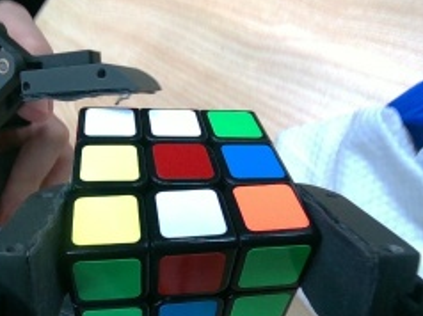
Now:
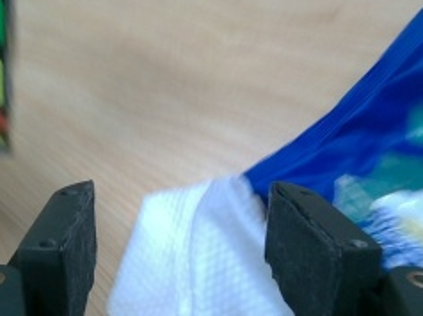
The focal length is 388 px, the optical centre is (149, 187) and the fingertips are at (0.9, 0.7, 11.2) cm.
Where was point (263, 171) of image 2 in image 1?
[414, 100]
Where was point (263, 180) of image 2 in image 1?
[414, 110]
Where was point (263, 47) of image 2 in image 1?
out of view
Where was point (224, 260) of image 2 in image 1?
[371, 190]
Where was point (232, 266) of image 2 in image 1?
[380, 197]
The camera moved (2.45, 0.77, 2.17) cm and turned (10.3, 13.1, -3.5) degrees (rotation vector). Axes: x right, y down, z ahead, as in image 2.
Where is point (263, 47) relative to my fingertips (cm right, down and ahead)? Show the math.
Match in image 1: out of view, so can't triangulate
Depth by eye ≈ 23.3 cm
Right of the camera = (x − centre x) × depth ÷ focal length = (263 − 149) × 23.3 ÷ 388 = 6.8 cm
Down from the camera = (y − centre y) × depth ÷ focal length = (47 − 187) × 23.3 ÷ 388 = -8.4 cm
Offset = (right, down, depth) − fingertips = (6.8, -8.4, 23.3) − (0.9, 0.7, 11.2) = (5.9, -9.1, 12.1) cm
Between the fingers? no
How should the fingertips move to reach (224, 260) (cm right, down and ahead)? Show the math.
Match in image 1: (371, 190)
Lens distortion: small
With the camera's turn undone = (371, 190) rotated by (-10.3, -13.1, 3.5) degrees = (266, 267)
Disparity in x = 266 − 224 = 42 px
Pixels from centre = 266 − 149 = 117 px
Depth = (focal length × move right − pixels from centre × move ahead) ÷ disparity = (388 × 2.45 − 117 × 2.17) ÷ 42 = (950.6 − 253.89) ÷ 42 = 696.71 ÷ 42 = 16.6 cm
Right of the camera = (x − centre x) × depth ÷ focal length = (224 − 149) × 16.6 ÷ 388 = 3.2 cm
Down from the camera = (y − centre y) × depth ÷ focal length = (260 − 187) × 16.6 ÷ 388 = 3.1 cm
Offset = (right, down, depth) − fingertips = (3.2, 3.1, 16.6) − (0.9, 0.7, 11.2) = (2.3, 2.4, 5.4) cm
Between the fingers? no
